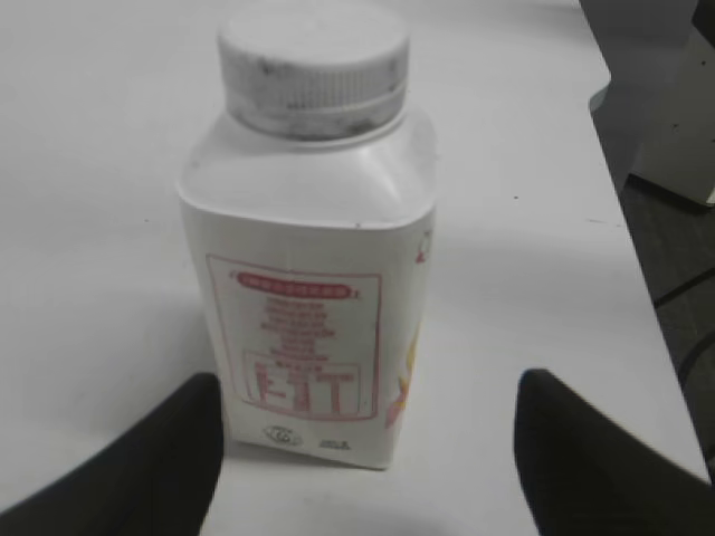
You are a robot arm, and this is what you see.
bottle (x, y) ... 310,303
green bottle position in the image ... No green bottle visible
